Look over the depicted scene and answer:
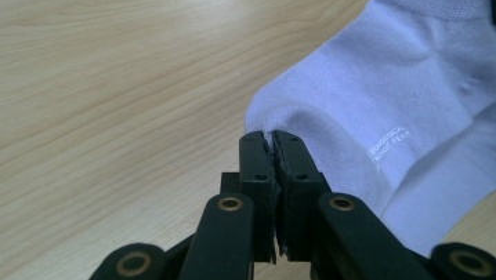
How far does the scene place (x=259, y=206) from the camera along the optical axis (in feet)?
0.261

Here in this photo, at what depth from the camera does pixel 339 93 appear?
0.147m

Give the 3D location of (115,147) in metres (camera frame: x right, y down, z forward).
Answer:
(-0.086, 0.004, 0.191)

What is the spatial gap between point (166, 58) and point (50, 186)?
0.120 m

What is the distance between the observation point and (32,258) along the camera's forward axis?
0.508 ft

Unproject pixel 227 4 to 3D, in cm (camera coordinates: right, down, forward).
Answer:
(-1.9, -12.2, 26.8)

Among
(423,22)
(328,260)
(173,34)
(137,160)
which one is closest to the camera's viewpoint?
(328,260)

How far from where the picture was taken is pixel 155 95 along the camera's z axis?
0.697 feet

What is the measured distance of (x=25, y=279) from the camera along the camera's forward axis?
0.493ft

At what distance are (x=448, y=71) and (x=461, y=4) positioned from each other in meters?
0.035

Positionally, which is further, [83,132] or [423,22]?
[83,132]

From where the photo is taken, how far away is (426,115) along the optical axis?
0.161 m

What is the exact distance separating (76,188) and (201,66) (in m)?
0.121

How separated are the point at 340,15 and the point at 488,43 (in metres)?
0.154

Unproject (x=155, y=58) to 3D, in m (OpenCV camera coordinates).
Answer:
(-0.072, -0.063, 0.229)

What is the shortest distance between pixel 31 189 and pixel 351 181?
176mm

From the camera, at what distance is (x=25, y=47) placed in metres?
0.217

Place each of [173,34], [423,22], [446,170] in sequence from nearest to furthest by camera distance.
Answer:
[423,22] → [446,170] → [173,34]

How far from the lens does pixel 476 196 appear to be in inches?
8.18

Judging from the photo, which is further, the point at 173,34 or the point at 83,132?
the point at 173,34

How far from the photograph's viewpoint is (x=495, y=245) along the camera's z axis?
7.62 inches

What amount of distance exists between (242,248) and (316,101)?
0.089m

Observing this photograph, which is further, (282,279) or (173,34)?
(173,34)
